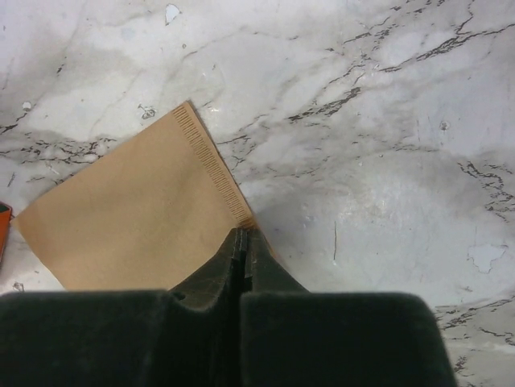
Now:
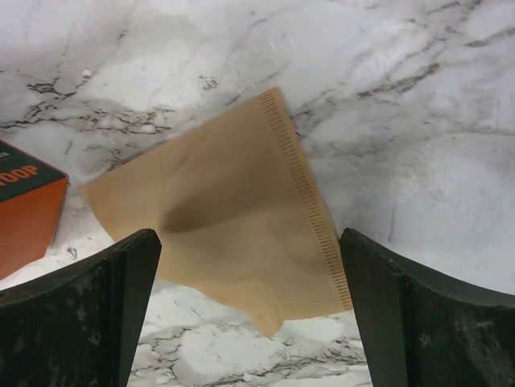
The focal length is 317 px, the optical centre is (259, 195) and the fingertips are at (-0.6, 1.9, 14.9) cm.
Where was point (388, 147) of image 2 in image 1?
[323, 167]
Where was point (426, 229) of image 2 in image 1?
[368, 245]
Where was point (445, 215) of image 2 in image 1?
[384, 230]
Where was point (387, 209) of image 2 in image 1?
[329, 227]
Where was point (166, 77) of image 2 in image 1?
[105, 108]
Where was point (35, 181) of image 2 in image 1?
out of view
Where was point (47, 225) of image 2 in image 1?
out of view
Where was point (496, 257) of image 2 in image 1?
[436, 269]
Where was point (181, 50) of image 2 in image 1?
[118, 82]
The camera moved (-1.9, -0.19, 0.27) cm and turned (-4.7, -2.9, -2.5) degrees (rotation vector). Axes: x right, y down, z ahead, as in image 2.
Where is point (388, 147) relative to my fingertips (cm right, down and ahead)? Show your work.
Same point in image 1: (323, 167)
Lens distortion: small
With the camera's turn undone = (323, 167) rotated by (4.7, 2.9, 2.5) degrees = (342, 143)
Parallax in x = 342 − 388 = -46 px
Pixels from centre = 342 − 259 = 83 px
Depth = (focal length × move right − pixels from centre × move ahead) ÷ parallax = (317 × (-1.9) − 83 × 0.27) ÷ (-46) = (-602.3 − 22.41) ÷ (-46) = -624.71 ÷ (-46) = 13.6 cm
Right of the camera = (x − centre x) × depth ÷ focal length = (388 − 259) × 13.6 ÷ 317 = 5.5 cm
Down from the camera = (y − centre y) × depth ÷ focal length = (147 − 195) × 13.6 ÷ 317 = -2.1 cm
Offset = (right, down, depth) − fingertips = (5.5, -2.1, 13.6) − (-0.6, 1.9, 14.9) = (6.1, -4.0, -1.3) cm
Between the fingers? no
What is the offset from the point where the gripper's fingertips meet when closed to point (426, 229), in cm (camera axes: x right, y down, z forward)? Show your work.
Same point in image 1: (368, 245)
Lens distortion: small
With the camera's turn undone = (368, 245) rotated by (4.7, 2.9, 2.5) degrees = (383, 224)
Parallax in x = 383 − 426 = -43 px
Pixels from centre = 383 − 259 = 124 px
Depth = (focal length × move right − pixels from centre × move ahead) ÷ parallax = (317 × (-1.9) − 124 × 0.27) ÷ (-43) = (-602.3 − 33.48) ÷ (-43) = -635.78 ÷ (-43) = 14.8 cm
Right of the camera = (x − centre x) × depth ÷ focal length = (426 − 259) × 14.8 ÷ 317 = 7.8 cm
Down from the camera = (y − centre y) × depth ÷ focal length = (229 − 195) × 14.8 ÷ 317 = 1.6 cm
Offset = (right, down, depth) − fingertips = (7.8, 1.6, 14.8) − (-0.6, 1.9, 14.9) = (8.4, -0.3, -0.1) cm
Between the fingers? no
